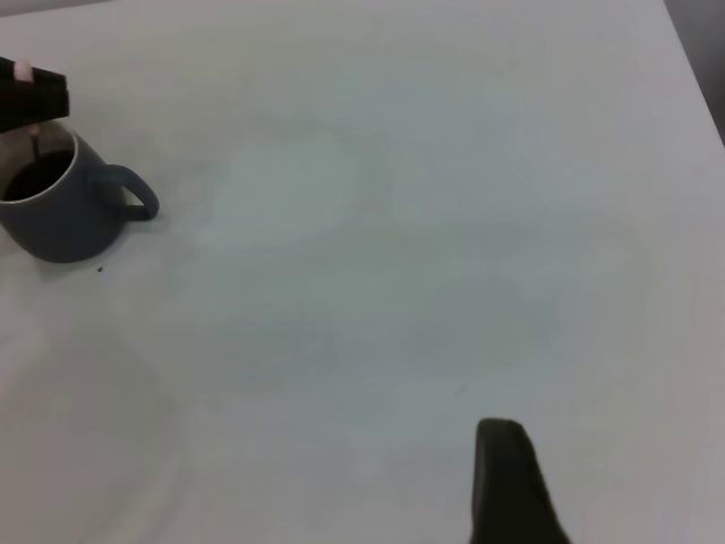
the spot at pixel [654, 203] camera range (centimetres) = 55
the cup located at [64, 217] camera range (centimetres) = 52
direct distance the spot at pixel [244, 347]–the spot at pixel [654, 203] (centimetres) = 34
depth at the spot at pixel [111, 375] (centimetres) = 52
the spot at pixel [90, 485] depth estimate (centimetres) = 48
